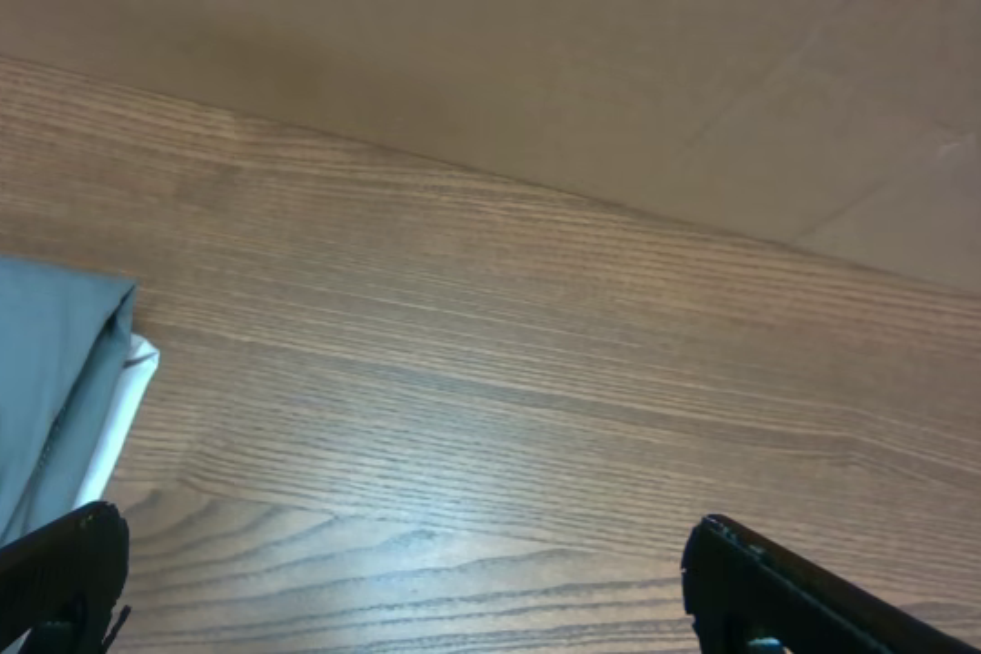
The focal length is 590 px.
1. Lateral shift needed to align the end effector with the grey garment at (6, 371), in inches?
6.5 in to the left
2. how much further does the gripper need to advance to be level with the grey garment at (6, 371)
Report lengths in inches.
about 5.3 in
